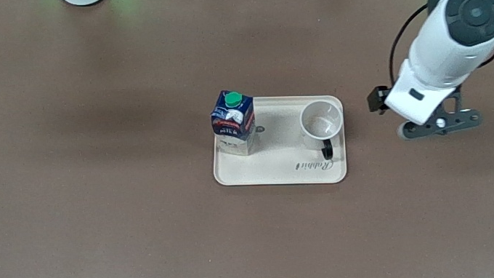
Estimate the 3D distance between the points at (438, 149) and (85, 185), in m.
0.827
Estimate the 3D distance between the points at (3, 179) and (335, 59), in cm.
85.0
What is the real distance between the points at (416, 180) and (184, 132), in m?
0.555
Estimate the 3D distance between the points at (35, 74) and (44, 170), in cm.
26.4
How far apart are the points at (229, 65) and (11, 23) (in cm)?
59.6
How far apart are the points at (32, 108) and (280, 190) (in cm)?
64.8
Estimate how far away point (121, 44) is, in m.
1.239
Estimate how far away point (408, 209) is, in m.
1.068
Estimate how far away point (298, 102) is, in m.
1.163
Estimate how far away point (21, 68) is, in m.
1.226
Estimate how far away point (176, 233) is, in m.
1.067
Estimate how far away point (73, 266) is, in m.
1.045
